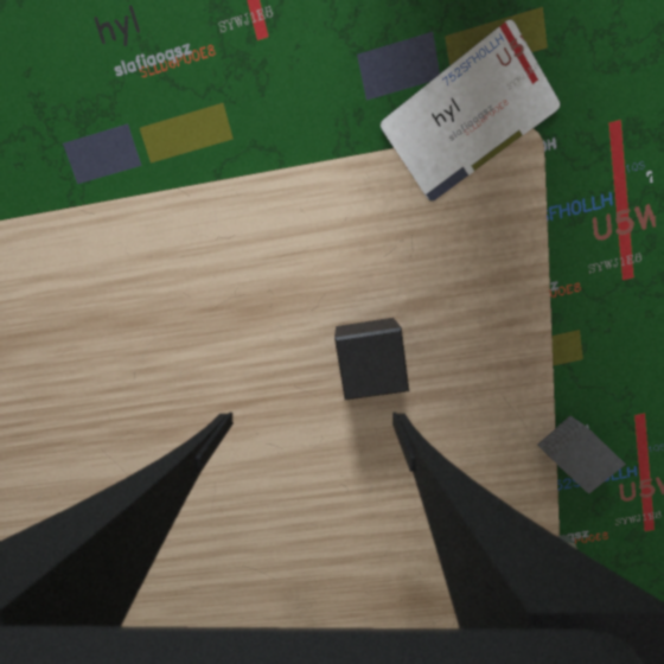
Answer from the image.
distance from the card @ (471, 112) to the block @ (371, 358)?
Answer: About 15.0 cm
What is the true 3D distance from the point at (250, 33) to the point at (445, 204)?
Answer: About 14.6 cm
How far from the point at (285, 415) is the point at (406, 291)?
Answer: About 11.6 cm
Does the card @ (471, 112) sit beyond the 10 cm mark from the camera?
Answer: Yep
